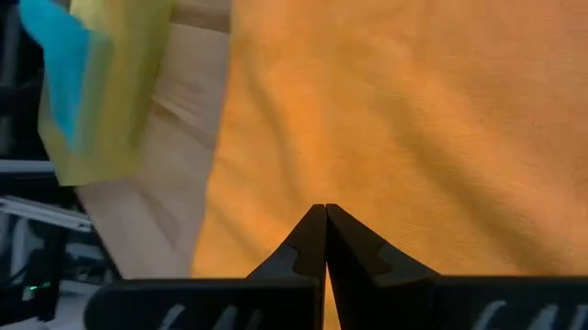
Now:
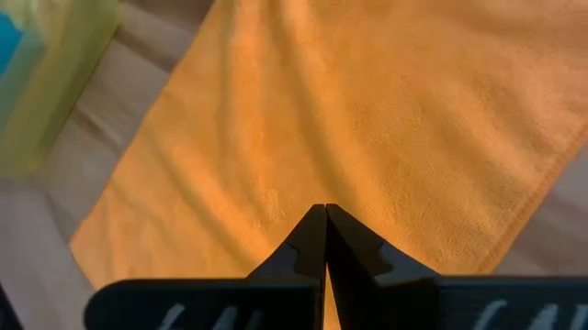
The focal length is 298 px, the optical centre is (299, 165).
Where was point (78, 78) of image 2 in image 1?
[148, 70]
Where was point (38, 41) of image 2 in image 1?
[105, 36]
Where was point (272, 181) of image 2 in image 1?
[375, 119]
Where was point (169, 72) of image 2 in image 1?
[229, 32]
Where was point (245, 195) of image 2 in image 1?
[341, 145]
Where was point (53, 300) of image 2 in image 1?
hidden
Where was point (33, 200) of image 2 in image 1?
[134, 199]
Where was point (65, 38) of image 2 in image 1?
[128, 28]
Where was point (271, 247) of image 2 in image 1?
[389, 205]
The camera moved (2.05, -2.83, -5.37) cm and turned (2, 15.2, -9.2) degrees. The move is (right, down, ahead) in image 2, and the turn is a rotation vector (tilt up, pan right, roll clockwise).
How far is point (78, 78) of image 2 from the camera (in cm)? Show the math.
In image 1: (148, 70)
Lens distortion: small
Corrected for the turn = (148, 70) rotated by (-2, -15.2, 9.2) degrees = (55, 31)
Parallax in y = 31 − 78 = -47 px
Pixels from centre = 31 − 165 = -134 px
Depth = (focal length × move down − pixels from centre × move ahead) / parallax = (298 × (-2.83) − (-134) × (-5.37)) / (-47) = (-843.34 − 719.58) / (-47) = -1562.92 / (-47) = 33.3 cm
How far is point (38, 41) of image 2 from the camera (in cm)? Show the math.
In image 1: (105, 36)
Lens distortion: small
Corrected for the turn = (105, 36) rotated by (-2, -15.2, 9.2) degrees = (2, -24)
Parallax in y = -24 − 41 = -65 px
Pixels from centre = -24 − 165 = -189 px
Depth = (focal length × move down − pixels from centre × move ahead) / parallax = (298 × (-2.83) − (-189) × (-5.37)) / (-65) = (-843.34 − 1014.93) / (-65) = -1858.27 / (-65) = 28.6 cm
